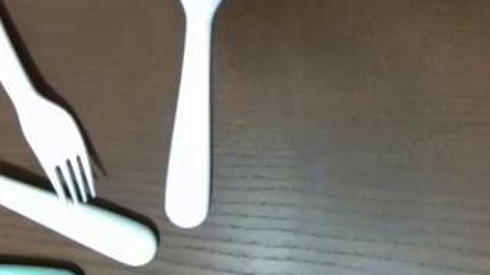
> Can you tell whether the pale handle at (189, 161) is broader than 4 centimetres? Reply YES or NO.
NO
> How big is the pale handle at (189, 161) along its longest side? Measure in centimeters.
It comes to about 10.3 centimetres.
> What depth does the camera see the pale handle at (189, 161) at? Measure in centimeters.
24.7 centimetres from the camera.
